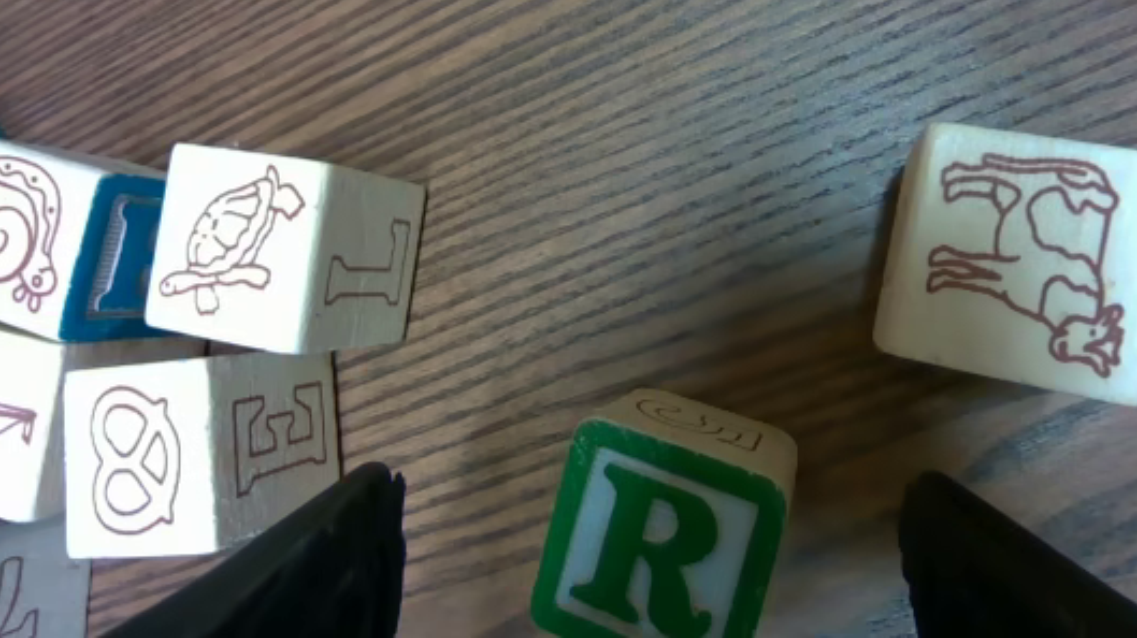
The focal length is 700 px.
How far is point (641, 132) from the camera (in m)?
0.126
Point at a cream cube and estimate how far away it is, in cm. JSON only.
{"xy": [286, 239], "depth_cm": 10.7}
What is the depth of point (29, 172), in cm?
11.8
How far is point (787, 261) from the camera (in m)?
0.119
